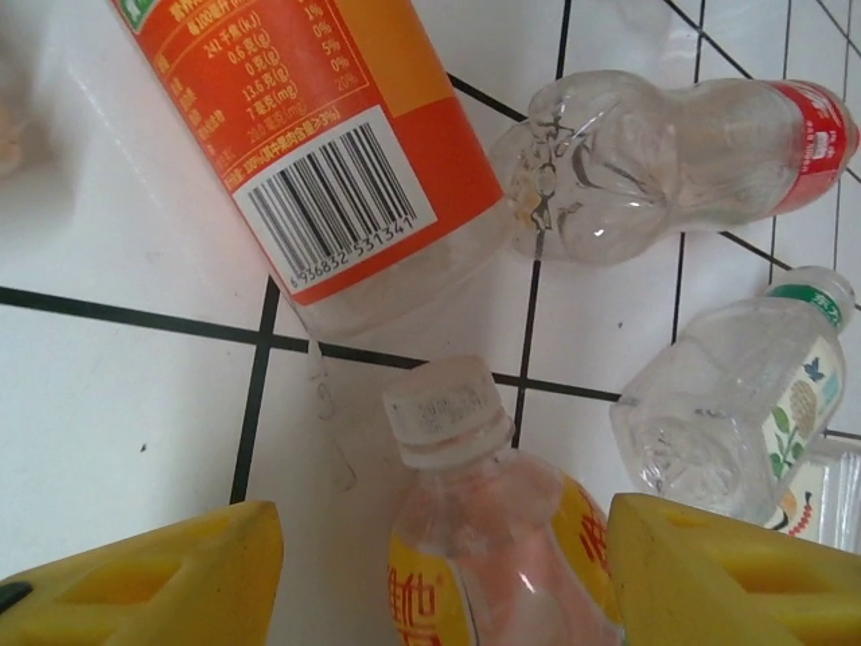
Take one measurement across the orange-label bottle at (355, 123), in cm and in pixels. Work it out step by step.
Actual size ≈ 5.1 cm
Edges: (227, 192), (446, 75)
Size in pixels = √((446 − 227)² + (192 − 75)²) = 248 px
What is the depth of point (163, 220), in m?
0.132
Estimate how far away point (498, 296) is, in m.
0.196
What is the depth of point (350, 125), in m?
0.097
